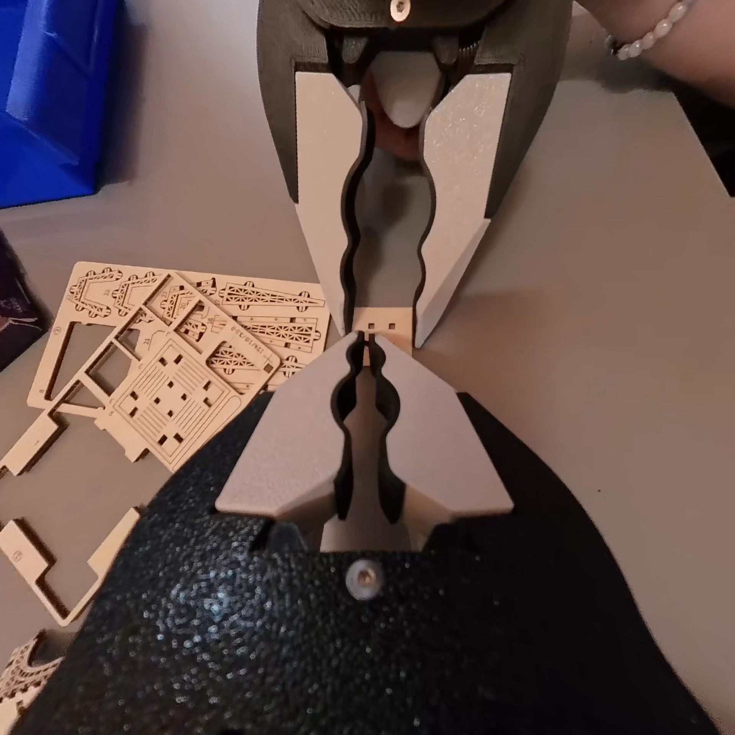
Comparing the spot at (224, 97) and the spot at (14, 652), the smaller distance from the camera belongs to the spot at (14, 652).
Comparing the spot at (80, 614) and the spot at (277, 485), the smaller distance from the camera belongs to the spot at (277, 485).
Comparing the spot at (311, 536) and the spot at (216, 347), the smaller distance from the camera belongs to the spot at (311, 536).
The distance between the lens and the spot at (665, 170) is 16.3 cm.
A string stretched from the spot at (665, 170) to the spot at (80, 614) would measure 37.5 cm.
